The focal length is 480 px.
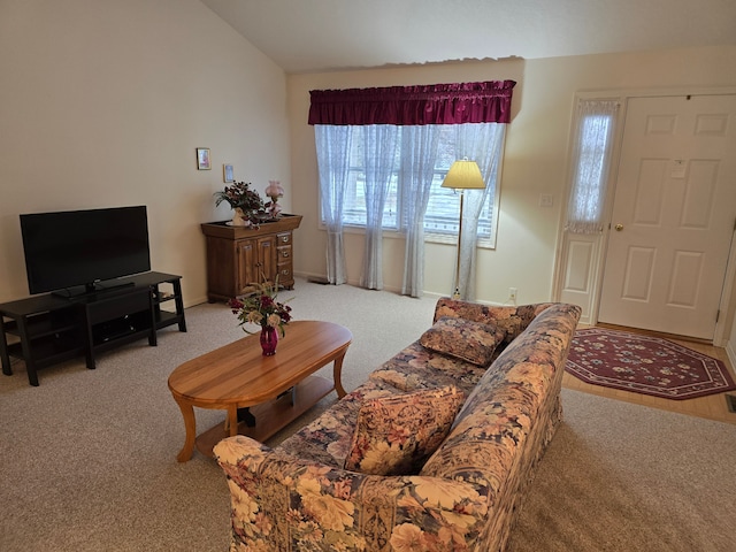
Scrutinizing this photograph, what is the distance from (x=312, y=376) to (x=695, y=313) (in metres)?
3.51

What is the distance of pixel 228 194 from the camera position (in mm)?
4941

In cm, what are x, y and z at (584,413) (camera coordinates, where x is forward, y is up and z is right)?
(300, -87, 137)

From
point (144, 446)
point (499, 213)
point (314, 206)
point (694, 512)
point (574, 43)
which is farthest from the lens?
point (314, 206)

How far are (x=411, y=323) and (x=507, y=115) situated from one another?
88.1 inches

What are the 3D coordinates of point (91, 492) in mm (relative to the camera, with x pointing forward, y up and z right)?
(2201, -1003, -1280)

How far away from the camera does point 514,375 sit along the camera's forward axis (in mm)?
1720

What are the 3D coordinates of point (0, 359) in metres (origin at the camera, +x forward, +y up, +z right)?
(3.36, -0.59, -2.60)

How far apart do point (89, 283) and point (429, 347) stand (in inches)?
105

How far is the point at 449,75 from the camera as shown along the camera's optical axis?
4906mm

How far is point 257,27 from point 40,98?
2.27 metres

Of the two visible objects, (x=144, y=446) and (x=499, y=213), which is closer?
(x=144, y=446)

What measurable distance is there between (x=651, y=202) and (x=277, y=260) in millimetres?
3783

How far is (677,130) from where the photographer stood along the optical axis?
4.07 meters

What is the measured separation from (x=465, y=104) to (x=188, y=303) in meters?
3.50

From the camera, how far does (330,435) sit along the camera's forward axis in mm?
1977

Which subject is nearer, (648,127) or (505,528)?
(505,528)

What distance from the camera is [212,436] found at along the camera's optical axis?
253cm

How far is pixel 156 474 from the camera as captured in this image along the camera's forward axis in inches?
91.9

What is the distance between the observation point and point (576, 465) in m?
2.47

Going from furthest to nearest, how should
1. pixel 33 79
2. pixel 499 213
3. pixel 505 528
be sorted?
pixel 499 213 > pixel 33 79 > pixel 505 528

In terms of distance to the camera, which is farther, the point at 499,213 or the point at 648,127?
the point at 499,213

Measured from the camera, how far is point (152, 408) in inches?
116
